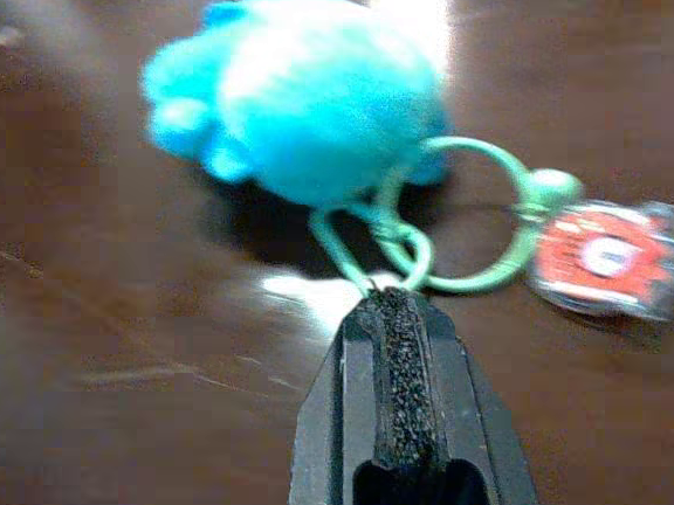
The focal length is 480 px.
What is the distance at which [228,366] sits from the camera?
125mm

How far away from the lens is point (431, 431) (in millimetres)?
69

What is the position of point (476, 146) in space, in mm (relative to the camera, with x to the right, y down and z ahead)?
(41, -31, 138)

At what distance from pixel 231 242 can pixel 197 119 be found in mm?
37

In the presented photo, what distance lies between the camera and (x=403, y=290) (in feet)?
0.316

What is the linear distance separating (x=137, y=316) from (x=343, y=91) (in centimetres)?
8.7

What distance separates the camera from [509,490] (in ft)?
0.209

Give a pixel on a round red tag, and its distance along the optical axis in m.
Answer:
(605, 257), 0.114 m

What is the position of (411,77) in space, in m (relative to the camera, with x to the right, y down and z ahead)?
(0.020, -0.047, 0.129)

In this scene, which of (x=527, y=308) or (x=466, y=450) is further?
(x=527, y=308)

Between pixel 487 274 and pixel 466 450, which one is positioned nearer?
pixel 466 450

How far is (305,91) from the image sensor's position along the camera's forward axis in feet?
0.394

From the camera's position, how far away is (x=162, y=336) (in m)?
0.134

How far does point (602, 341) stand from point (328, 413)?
77 millimetres

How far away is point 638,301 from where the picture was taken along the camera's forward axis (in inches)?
4.21

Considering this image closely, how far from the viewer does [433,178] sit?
14.1cm

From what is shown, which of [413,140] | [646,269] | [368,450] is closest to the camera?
[368,450]
